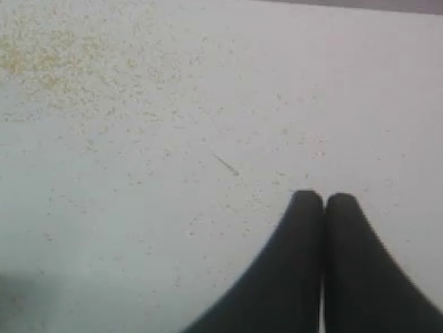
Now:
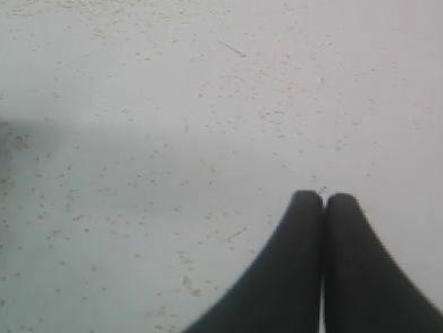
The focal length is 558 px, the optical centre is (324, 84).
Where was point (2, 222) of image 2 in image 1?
out of view
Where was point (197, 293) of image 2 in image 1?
out of view
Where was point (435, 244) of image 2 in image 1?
out of view
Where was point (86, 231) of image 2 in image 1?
out of view
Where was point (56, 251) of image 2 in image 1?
out of view
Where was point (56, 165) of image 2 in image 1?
out of view
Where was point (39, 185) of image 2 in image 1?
out of view
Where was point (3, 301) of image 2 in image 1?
out of view
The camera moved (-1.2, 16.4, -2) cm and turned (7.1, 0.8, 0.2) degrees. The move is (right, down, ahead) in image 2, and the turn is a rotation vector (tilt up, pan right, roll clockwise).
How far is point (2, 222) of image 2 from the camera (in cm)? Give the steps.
Match in image 1: out of view, so can't triangulate
Depth: about 33.8 cm
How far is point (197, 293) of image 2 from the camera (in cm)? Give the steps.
Match in image 1: out of view, so can't triangulate
Depth: about 30.5 cm
